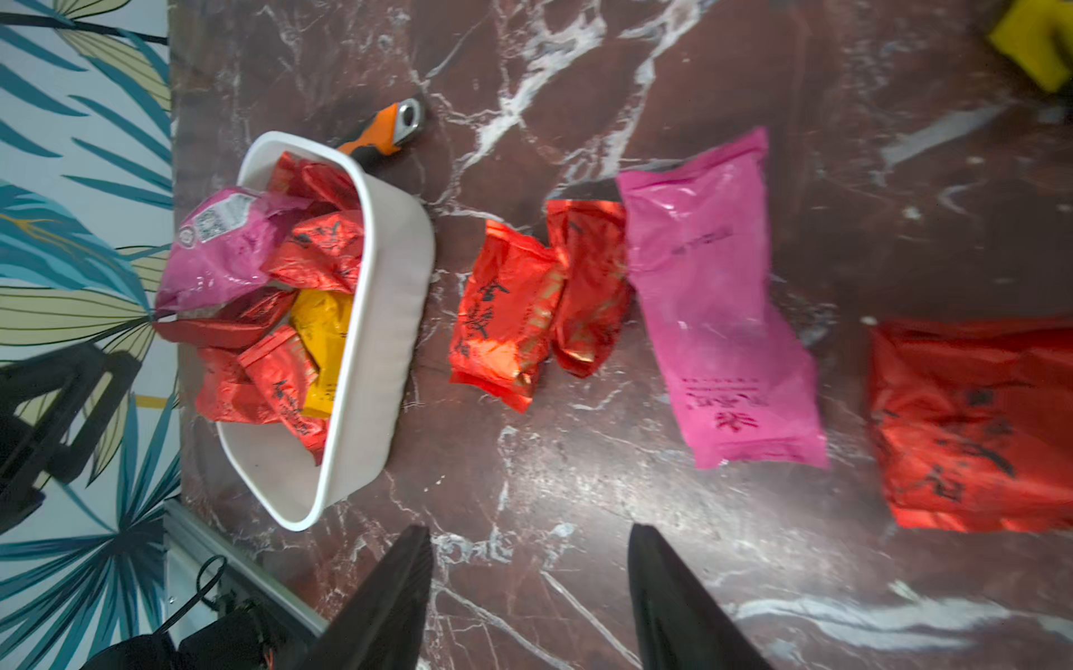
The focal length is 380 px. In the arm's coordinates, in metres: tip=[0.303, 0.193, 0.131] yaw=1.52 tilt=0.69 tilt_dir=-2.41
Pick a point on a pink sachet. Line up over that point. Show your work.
Pink sachet: pixel (735, 364)
Spot straight below the gripper: (644, 434)
Error right in the image: about 0.044 m
Error up in the image: about 0.040 m
Image right, in the arm's axes = (cos(yaw), sin(yaw)) = (cos(1.52), sin(1.52)) = (0.051, 0.999)
Image up, in the arm's axes = (-sin(yaw), cos(yaw)) = (-0.999, 0.051)
Move = error right * image right + error up * image up = 0.044 * (0.051, 0.999) + 0.040 * (-0.999, 0.051) = (-0.038, 0.046) m
Goal = tip + move = (0.303, 0.193) + (-0.038, 0.046) = (0.265, 0.239) m
Distance to move = sqrt((-0.038)^2 + 0.046^2) = 0.060 m
Already lined up (within 0.02 m)? 0.060 >= 0.02, so no
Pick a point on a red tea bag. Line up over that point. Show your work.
Red tea bag: pixel (587, 226)
Spot straight below the gripper: (644, 434)
Error right in the image: about -0.021 m
Error up in the image: about 0.099 m
Image right, in the arm's axes = (cos(yaw), sin(yaw)) = (cos(1.52), sin(1.52)) = (0.051, 0.999)
Image up, in the arm's axes = (-sin(yaw), cos(yaw)) = (-0.999, 0.051)
Move = error right * image right + error up * image up = -0.021 * (0.051, 0.999) + 0.099 * (-0.999, 0.051) = (-0.100, -0.016) m
Goal = tip + move = (0.303, 0.193) + (-0.100, -0.016) = (0.203, 0.177) m
Distance to move = sqrt((-0.100)^2 + (-0.016)^2) = 0.101 m
Already lined up (within 0.02 m)? 0.101 >= 0.02, so no
